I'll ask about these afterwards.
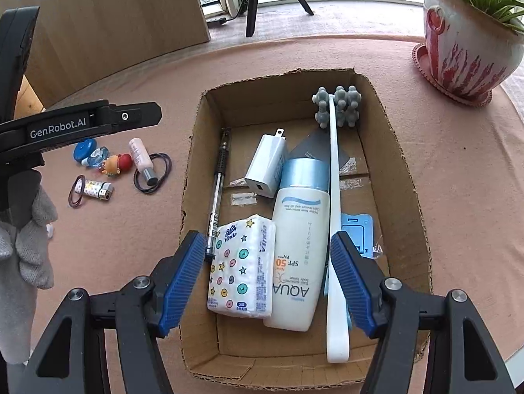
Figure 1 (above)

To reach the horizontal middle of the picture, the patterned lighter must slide right.
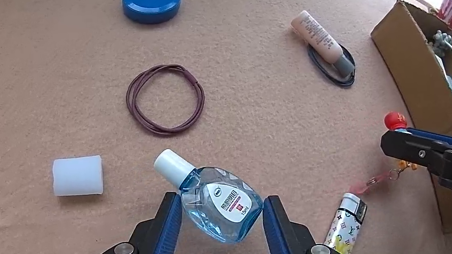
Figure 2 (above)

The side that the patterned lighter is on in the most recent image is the right.
